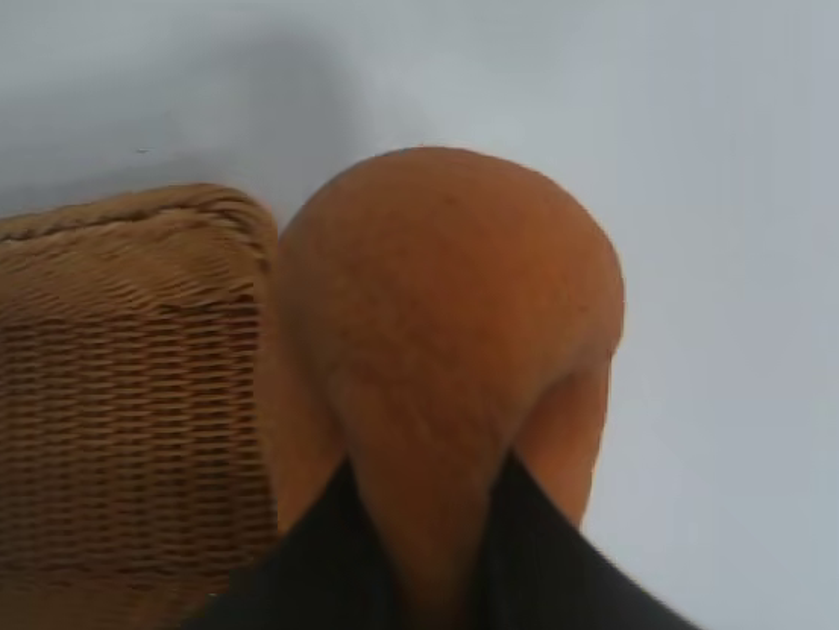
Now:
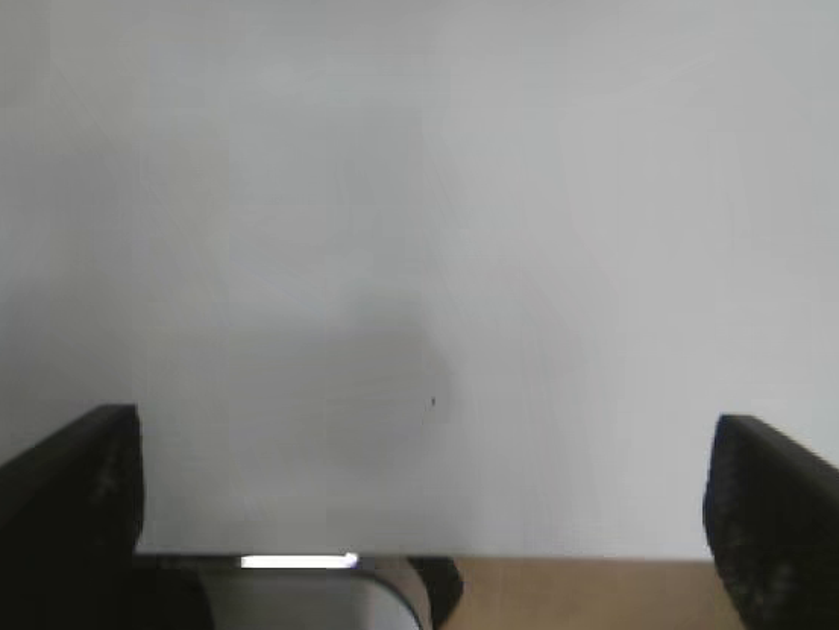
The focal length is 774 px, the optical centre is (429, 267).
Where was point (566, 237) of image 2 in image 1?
out of view
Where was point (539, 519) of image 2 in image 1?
out of view
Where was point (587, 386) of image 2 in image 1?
out of view
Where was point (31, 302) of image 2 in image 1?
out of view
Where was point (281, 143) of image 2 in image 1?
out of view
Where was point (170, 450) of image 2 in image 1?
out of view
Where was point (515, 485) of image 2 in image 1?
out of view
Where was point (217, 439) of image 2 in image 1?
out of view
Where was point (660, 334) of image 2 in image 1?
out of view
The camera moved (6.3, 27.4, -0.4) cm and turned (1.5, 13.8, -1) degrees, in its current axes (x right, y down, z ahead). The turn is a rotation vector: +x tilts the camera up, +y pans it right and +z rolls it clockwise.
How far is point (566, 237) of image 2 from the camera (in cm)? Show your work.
Match in image 1: out of view, so can't triangulate
Depth ≈ 30.2 cm
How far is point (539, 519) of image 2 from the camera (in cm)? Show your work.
Match in image 1: out of view, so can't triangulate
Depth ≈ 29.9 cm
